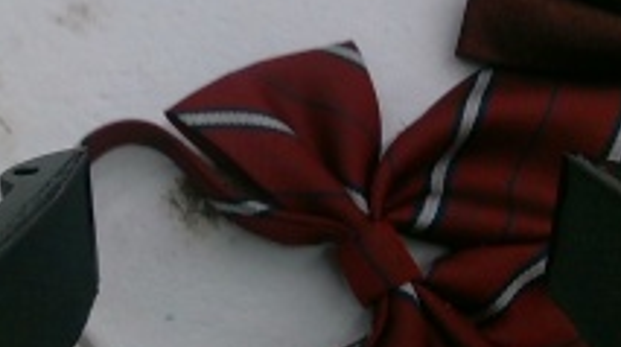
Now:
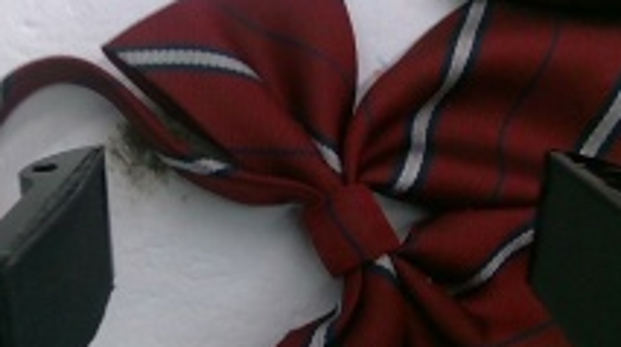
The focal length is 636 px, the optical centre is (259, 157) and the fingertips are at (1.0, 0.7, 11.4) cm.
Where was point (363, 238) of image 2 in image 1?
[388, 268]
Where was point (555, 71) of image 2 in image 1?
[555, 126]
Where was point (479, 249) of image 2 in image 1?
[494, 280]
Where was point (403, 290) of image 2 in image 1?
[426, 313]
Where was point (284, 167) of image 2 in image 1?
[318, 207]
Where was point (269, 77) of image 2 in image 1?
[305, 134]
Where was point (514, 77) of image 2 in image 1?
[519, 132]
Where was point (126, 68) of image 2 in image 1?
[185, 128]
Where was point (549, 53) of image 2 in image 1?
[549, 111]
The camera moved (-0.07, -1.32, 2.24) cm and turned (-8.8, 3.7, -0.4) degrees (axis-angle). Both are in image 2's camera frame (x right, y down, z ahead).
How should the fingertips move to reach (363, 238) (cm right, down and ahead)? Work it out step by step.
Match in image 1: (388, 268)
Lens distortion: small
With the camera's turn undone = (388, 268) rotated by (8.8, -3.7, 0.4) degrees = (344, 169)
Shift in y = 169 - 238 = -69 px
Pixels from centre = 169 - 157 = 12 px
Depth = (focal length * move down - pixels from centre * move ahead) / shift = (636 * (-1.32) - 12 * 2.24) / (-69) = (-839.52 - 26.88) / (-69) = -866.4 / (-69) = 12.6 cm
Right of the camera = (x - centre x) * depth / focal length = (363 - 259) * 12.6 / 636 = 2.1 cm
Down from the camera = (y - centre y) * depth / focal length = (238 - 157) * 12.6 / 636 = 1.6 cm
From the fingertips = (right, down, depth) - fingertips = (2.1, 1.6, 12.6) - (1.0, 0.7, 11.4) = (1.1, 0.9, 1.2) cm
Between the fingers? maybe
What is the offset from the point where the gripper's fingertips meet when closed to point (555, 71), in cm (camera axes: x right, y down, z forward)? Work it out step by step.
Match in image 1: (555, 126)
Lens distortion: small
With the camera's turn undone = (555, 126) rotated by (8.8, -3.7, 0.4) degrees = (512, 31)
Shift in x = 512 - 555 = -43 px
Pixels from centre = 512 - 259 = 253 px
Depth = (focal length * move right - pixels from centre * move ahead) / shift = (636 * (-0.07) - 253 * 2.24) / (-43) = (-44.52 - 566.72) / (-43) = -611.24 / (-43) = 14.2 cm
Right of the camera = (x - centre x) * depth / focal length = (555 - 259) * 14.2 / 636 = 6.6 cm
Down from the camera = (y - centre y) * depth / focal length = (71 - 157) * 14.2 / 636 = -1.9 cm
From the fingertips = (right, down, depth) - fingertips = (6.6, -1.9, 14.2) - (1.0, 0.7, 11.4) = (5.6, -2.6, 2.8) cm
Between the fingers? no
